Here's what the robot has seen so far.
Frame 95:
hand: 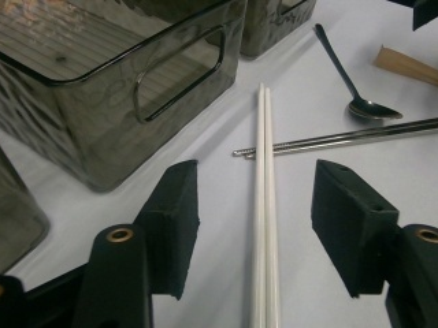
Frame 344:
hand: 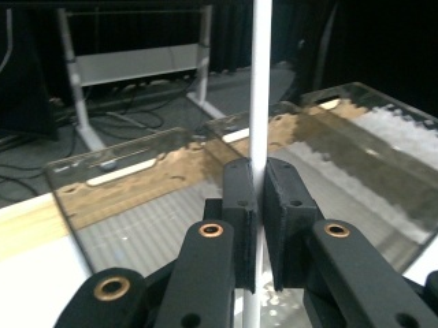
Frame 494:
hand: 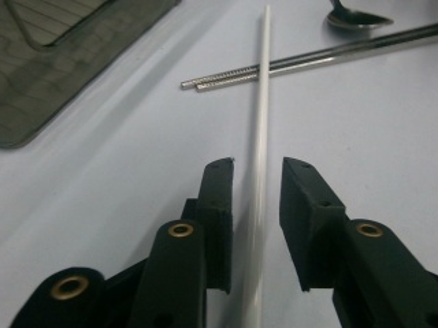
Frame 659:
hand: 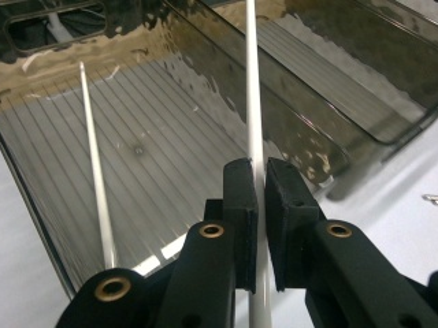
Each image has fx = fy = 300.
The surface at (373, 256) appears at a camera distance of 59 millimeters.
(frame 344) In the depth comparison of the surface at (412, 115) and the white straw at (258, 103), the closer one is the white straw at (258, 103).
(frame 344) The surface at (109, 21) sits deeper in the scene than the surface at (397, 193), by 1305 millimeters.
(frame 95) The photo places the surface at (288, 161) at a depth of 204 millimeters.
